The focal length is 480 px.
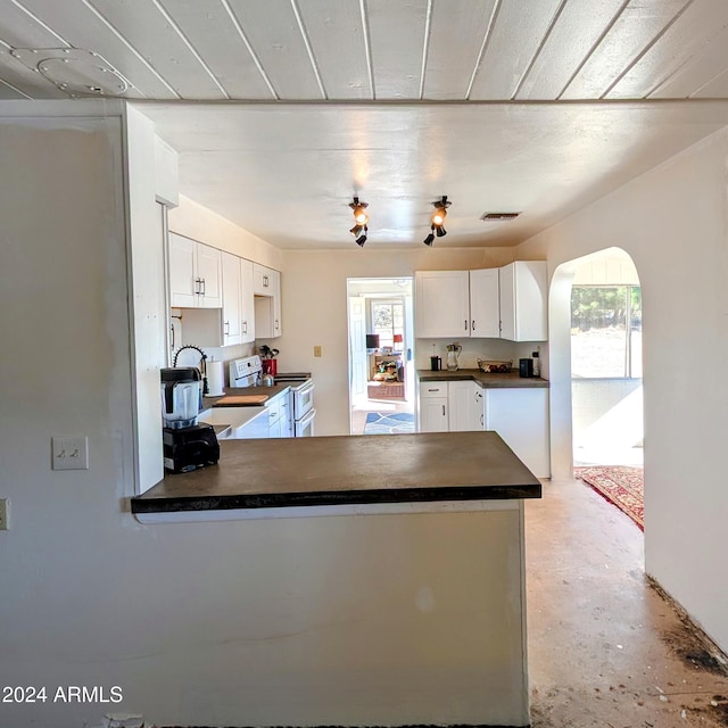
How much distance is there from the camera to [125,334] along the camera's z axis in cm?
159

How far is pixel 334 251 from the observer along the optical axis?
17.7ft

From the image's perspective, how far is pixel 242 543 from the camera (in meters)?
1.65

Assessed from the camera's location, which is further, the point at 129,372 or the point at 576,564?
the point at 576,564

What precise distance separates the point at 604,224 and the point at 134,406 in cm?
301

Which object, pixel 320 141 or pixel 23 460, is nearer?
pixel 23 460

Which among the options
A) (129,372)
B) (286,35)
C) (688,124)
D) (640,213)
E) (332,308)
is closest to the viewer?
(286,35)

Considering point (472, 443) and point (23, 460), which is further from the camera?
point (472, 443)

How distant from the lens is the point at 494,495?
1636 millimetres

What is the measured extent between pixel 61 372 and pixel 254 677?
1.24 meters

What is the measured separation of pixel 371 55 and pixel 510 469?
1.44m

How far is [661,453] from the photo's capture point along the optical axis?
258 cm

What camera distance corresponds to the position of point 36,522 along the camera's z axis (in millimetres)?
1619

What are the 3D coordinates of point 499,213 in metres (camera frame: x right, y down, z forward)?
(1.01, -1.12, 3.55)

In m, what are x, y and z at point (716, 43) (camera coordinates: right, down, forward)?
(0.98, -0.89, 1.33)

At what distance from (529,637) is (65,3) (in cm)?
284

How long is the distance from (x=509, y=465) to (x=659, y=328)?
1.36m

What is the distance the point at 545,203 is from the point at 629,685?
2771 mm

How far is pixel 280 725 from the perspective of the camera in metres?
1.68

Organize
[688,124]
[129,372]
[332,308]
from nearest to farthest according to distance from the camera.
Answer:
[129,372] → [688,124] → [332,308]

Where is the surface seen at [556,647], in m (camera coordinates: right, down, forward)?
(0.88, 1.30, 2.18)

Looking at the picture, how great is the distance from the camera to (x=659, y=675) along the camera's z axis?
200 centimetres

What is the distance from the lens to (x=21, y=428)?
160 centimetres
